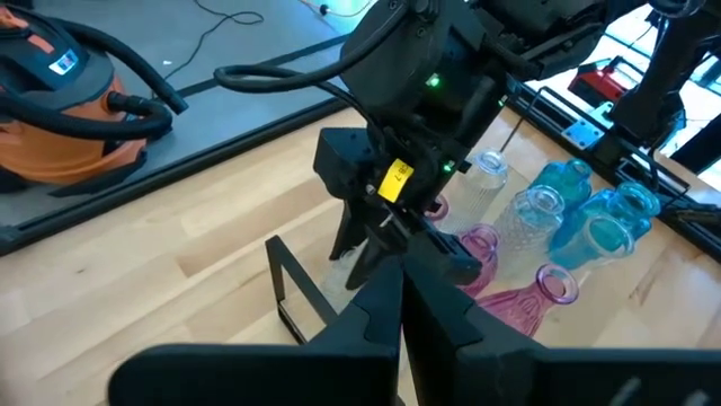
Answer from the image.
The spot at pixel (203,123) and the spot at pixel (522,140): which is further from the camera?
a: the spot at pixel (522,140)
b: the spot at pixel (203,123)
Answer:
b: the spot at pixel (203,123)
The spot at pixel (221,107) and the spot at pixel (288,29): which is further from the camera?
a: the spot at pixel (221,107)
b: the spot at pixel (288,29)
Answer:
b: the spot at pixel (288,29)
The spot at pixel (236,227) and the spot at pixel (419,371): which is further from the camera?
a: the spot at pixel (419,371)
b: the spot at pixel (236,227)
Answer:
b: the spot at pixel (236,227)
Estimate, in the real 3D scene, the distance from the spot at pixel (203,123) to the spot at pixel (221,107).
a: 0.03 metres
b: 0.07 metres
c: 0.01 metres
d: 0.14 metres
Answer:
d: 0.14 metres
